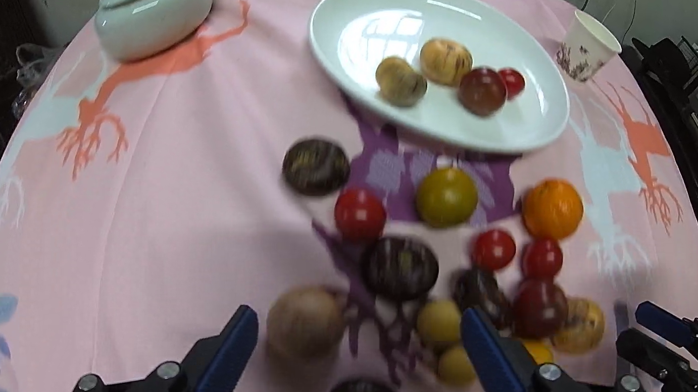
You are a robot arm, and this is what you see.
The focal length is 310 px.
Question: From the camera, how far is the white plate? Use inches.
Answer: 9.3 inches

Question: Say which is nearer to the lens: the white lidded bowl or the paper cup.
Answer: the white lidded bowl

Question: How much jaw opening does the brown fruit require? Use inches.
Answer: 1.6 inches

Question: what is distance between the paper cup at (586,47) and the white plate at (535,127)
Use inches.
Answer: 6.0 inches

